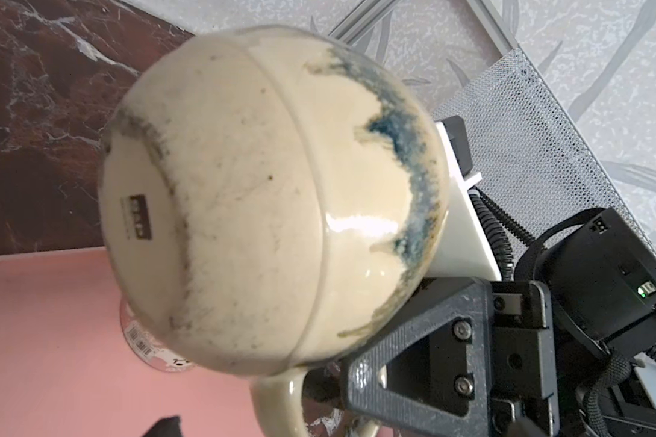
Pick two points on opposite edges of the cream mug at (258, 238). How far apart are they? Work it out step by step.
Physical size ≈ 8.3 cm
Edges: (99, 187), (413, 289)
Size in the image = √((413 − 99)² + (289 − 187)²) = 330 px
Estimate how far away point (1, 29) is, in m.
0.36
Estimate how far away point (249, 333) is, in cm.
8.9
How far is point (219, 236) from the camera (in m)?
0.08
